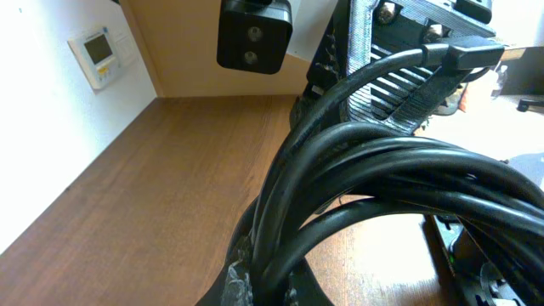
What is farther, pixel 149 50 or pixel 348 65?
pixel 149 50

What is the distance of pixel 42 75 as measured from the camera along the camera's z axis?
1.858 feet

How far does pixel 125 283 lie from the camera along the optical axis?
16.75 inches

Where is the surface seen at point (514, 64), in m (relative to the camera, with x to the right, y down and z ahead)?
(1.997, -0.738, 2.253)

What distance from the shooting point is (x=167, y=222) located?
1.689 ft

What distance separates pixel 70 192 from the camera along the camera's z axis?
0.609 meters

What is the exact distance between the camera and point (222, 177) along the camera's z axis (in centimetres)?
59.8

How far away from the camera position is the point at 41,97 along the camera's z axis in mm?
563

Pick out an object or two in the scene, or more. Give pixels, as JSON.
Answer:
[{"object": "cables", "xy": [383, 170]}]

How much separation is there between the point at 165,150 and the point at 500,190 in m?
0.707

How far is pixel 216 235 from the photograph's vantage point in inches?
18.86

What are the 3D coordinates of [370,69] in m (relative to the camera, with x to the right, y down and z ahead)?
(0.033, -0.029, 0.094)

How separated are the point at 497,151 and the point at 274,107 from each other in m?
1.914

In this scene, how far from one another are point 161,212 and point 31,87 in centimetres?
36.1

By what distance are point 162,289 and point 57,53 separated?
554 millimetres

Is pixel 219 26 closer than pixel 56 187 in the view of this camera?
Yes

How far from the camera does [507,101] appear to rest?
94.32 inches

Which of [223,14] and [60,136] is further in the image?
[60,136]
